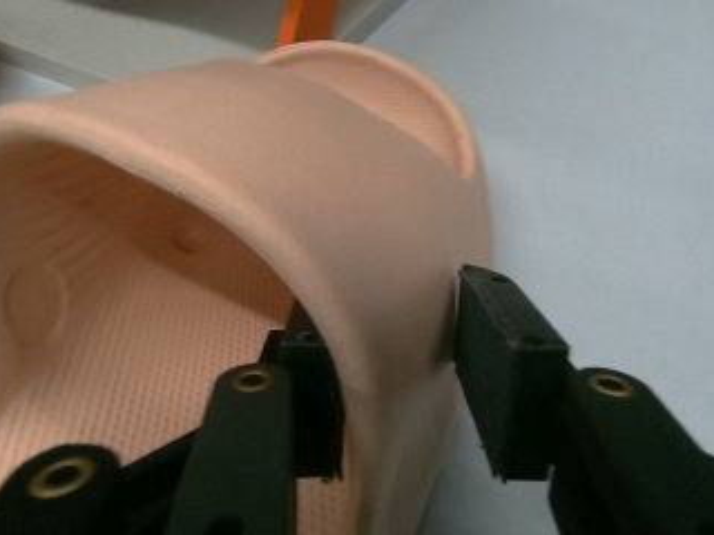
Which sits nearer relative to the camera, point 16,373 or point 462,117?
point 16,373

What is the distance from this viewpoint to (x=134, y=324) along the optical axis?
109 mm

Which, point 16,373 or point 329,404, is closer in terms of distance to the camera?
point 329,404

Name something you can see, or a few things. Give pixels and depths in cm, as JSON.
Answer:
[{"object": "strap", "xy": [329, 190], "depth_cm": 6.6}]

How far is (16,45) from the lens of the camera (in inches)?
8.91

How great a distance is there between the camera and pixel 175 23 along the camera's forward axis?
0.243 meters

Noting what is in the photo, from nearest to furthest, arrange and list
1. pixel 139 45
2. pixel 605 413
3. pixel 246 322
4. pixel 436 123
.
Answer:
pixel 605 413 < pixel 246 322 < pixel 436 123 < pixel 139 45

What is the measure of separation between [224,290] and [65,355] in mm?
39

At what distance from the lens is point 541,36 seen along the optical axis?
25.6 centimetres

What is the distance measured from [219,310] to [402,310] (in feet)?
0.220

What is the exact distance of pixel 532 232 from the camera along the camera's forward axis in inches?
6.69

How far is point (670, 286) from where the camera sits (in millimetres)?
156

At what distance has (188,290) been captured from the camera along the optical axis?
121 mm

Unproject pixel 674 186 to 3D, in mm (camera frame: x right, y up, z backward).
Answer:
(122, 31, -185)

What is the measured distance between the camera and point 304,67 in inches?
6.72

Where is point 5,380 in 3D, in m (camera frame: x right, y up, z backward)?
(-0.076, -0.024, -0.104)

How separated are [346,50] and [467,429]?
0.127 m

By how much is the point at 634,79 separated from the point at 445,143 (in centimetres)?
14.6
